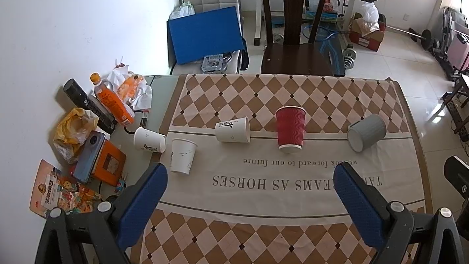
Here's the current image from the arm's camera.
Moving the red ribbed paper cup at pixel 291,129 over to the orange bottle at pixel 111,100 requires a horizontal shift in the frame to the left.
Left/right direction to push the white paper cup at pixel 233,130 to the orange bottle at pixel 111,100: left.
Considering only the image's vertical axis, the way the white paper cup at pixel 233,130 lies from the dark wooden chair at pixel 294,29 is down.
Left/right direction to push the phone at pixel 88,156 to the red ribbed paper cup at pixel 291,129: right.
